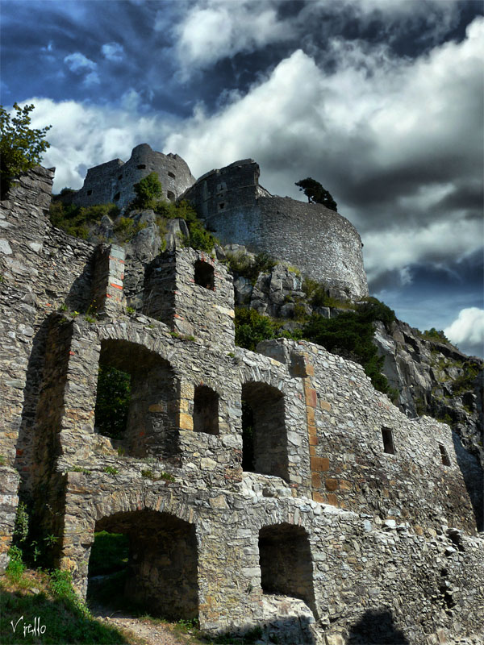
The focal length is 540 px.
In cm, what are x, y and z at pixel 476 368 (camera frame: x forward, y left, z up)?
(3591, -1556, -303)

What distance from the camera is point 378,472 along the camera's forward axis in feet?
46.6

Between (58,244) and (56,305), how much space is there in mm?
1347

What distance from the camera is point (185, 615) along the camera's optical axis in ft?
29.1

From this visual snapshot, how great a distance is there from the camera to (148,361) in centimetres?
1070

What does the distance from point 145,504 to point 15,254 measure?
5.06 m

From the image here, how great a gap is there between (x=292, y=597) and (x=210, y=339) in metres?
5.41

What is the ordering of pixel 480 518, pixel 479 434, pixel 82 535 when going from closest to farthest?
1. pixel 82 535
2. pixel 480 518
3. pixel 479 434

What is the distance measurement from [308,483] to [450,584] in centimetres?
537

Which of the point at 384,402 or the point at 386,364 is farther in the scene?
the point at 386,364

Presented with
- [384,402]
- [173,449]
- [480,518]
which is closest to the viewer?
[173,449]

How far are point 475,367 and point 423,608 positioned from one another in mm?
26057

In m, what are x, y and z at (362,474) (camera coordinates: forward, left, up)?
(13.58, -3.03, -3.82)

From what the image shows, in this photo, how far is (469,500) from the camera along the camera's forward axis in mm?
19125

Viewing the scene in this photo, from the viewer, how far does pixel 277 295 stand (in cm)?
3206

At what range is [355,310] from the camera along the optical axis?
33531 millimetres

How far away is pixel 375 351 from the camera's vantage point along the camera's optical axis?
81.8ft

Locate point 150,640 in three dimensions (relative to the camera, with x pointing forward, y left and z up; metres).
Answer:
(8.07, 1.37, -4.75)

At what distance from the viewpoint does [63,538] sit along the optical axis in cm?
775

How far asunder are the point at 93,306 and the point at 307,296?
79.4 feet

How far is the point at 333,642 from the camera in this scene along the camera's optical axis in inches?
406

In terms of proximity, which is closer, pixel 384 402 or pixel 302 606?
pixel 302 606
